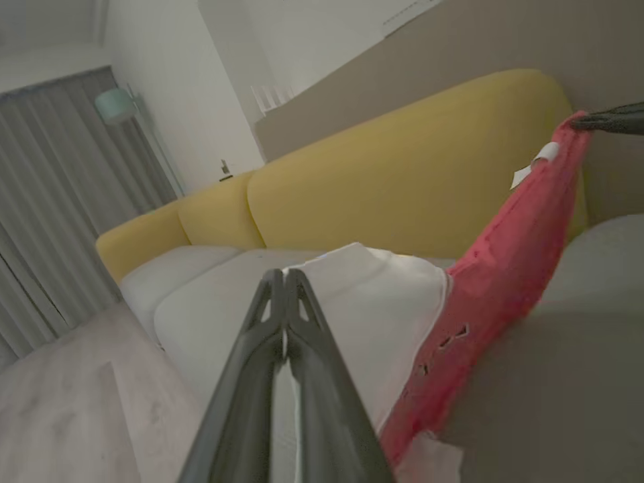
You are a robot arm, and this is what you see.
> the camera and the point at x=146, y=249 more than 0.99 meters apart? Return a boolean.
true
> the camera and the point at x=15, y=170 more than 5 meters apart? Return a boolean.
false
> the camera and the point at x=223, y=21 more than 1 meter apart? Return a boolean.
true
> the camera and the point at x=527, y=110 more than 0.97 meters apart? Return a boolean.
false
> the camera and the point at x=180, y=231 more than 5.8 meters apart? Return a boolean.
false
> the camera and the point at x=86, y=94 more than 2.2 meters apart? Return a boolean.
true
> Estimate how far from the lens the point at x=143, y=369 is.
~1.49 meters
